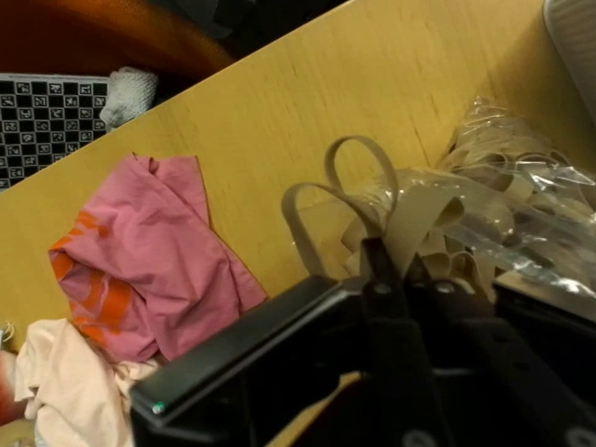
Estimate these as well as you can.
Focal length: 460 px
**Question:** At what distance from the camera does the pink cloth located at (163, 254) appear in centimetres? Leave out the unit.
**Answer:** 41.9

**Question:** How far back from the lens is the peach cloth located at (74, 385) in centimetres? Leave out the unit.
**Answer:** 44.8

**Question:** Can you tell how far point (347, 295) is from the camera in centimetres? Leave out the unit.
**Answer:** 12.1

